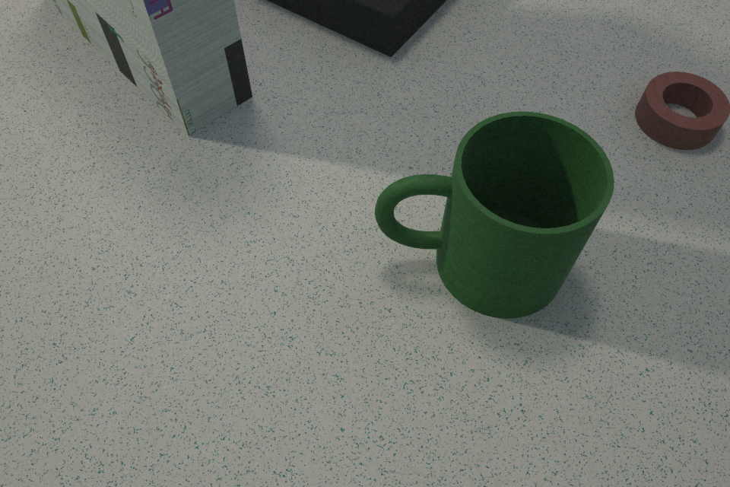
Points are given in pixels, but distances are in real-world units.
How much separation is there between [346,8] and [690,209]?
0.267 m

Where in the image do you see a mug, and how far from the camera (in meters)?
[518, 189], 0.354 meters

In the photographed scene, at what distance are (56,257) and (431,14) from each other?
31.8cm

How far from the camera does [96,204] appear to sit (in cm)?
37.8

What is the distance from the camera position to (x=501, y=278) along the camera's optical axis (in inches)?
12.00

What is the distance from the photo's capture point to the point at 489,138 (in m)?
0.316

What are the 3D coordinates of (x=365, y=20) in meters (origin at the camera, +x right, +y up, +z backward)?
(0.000, 0.159, -0.440)

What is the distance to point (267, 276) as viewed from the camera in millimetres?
352

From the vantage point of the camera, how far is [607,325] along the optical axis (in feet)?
1.106

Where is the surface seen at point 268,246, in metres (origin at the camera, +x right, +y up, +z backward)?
(-0.057, -0.002, -0.363)

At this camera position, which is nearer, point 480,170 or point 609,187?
point 609,187

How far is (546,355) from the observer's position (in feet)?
1.074

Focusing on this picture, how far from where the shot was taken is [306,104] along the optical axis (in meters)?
0.426

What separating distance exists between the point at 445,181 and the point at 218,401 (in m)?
0.158

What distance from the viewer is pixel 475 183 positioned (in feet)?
1.132

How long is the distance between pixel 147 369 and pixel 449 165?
217 mm

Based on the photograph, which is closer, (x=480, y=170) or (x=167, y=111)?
(x=480, y=170)
